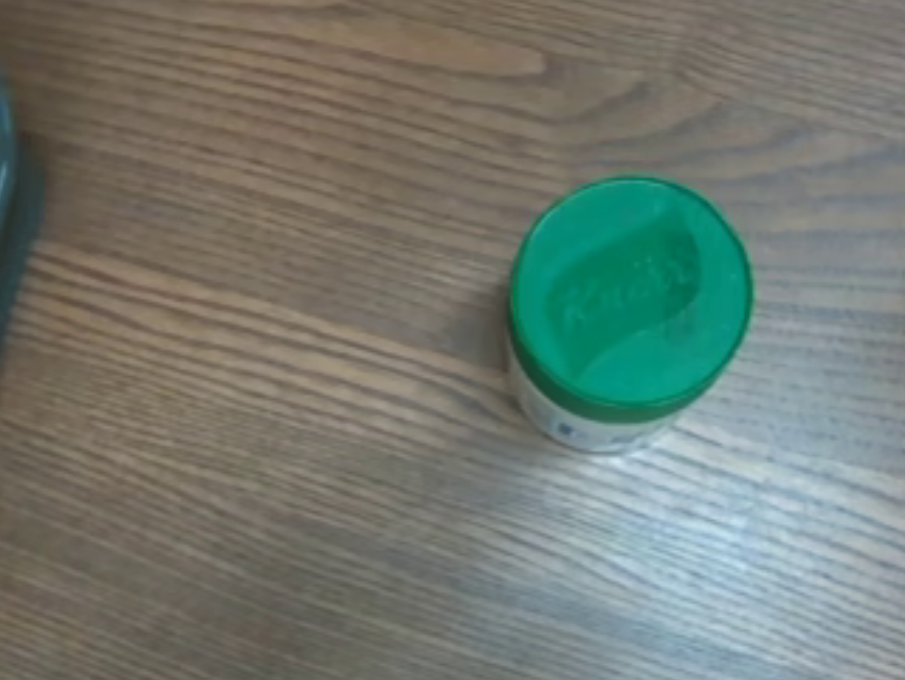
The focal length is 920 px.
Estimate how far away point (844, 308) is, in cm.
32.5
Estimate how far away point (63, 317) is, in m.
0.346
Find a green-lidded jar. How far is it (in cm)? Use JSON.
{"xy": [630, 306], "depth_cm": 24.4}
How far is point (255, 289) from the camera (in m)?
0.341
